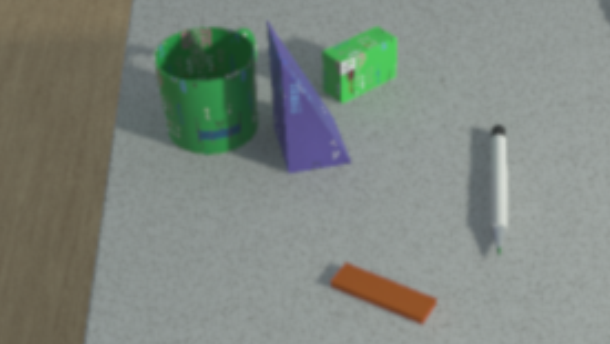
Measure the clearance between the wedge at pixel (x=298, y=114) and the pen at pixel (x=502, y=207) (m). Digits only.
0.100

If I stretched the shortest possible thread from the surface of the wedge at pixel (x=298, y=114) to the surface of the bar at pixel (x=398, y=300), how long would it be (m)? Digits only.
0.101

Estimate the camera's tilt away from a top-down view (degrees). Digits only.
50

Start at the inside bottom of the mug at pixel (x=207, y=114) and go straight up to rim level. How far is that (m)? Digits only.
0.062

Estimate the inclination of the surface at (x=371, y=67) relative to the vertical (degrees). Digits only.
0

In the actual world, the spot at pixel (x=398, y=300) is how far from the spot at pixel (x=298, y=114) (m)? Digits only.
0.152

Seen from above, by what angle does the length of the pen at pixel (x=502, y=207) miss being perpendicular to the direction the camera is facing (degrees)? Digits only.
82

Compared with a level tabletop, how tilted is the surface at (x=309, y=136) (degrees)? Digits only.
90

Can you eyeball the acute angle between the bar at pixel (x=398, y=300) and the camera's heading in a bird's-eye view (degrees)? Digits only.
57

